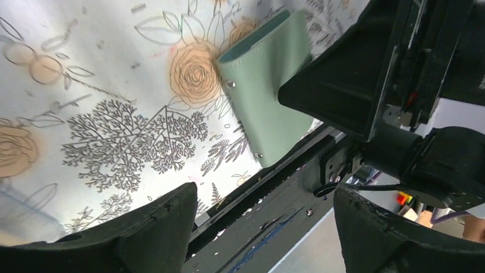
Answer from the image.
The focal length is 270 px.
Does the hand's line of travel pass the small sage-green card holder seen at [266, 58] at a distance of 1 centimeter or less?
no
